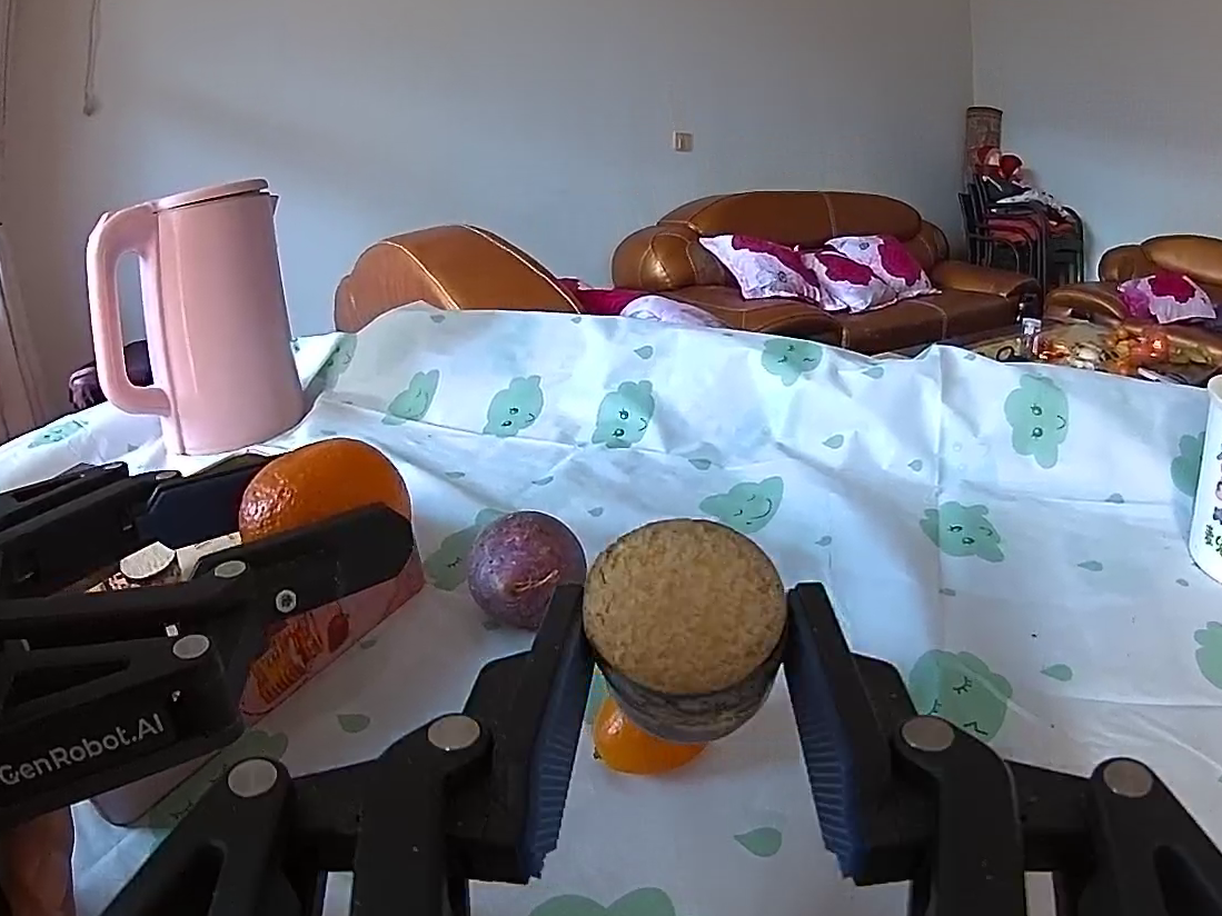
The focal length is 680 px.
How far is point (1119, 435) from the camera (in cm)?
37.4
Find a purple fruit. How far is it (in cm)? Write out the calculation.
Pixel: (523, 551)
Opposite edges: (481, 607), (563, 524)
Span in pixels = √((563 - 481)² + (607 - 524)²) = 117 px
Real span ≈ 4.9 cm
Distance from the camera = focal length · real span / span in pixels = 680 · 4.9 / 117 = 28.5 cm
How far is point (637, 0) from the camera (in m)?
2.625
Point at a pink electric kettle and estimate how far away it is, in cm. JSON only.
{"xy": [227, 390], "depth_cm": 46.4}
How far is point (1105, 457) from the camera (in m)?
0.372
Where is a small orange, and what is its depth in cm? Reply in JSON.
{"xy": [331, 476], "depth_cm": 15.3}
